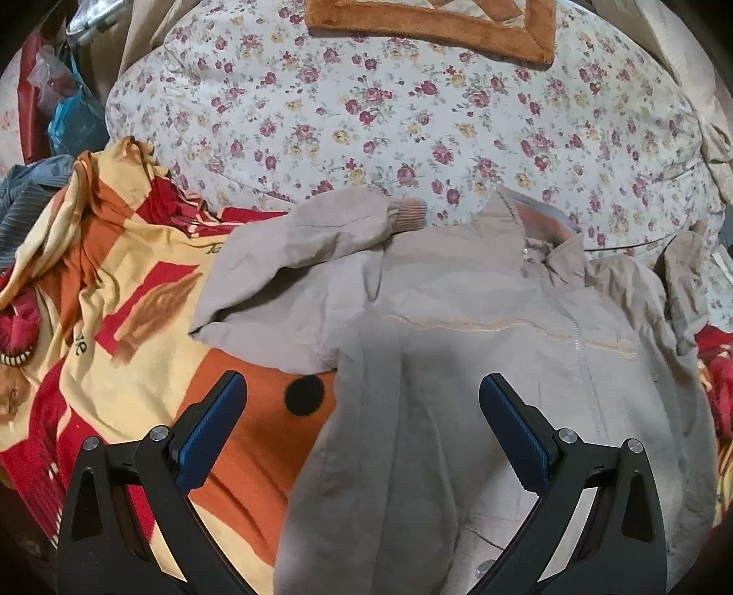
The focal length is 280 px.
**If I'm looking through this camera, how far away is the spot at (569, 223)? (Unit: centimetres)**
30 cm

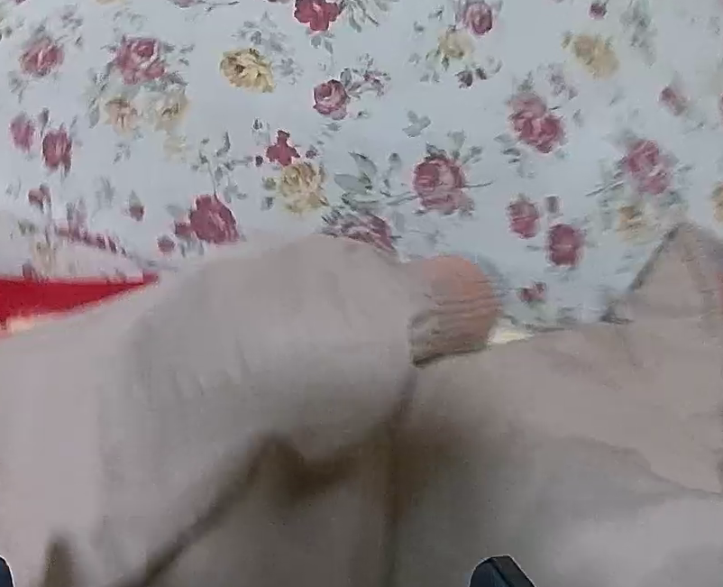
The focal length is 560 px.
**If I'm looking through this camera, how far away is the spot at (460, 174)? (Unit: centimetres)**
26 cm

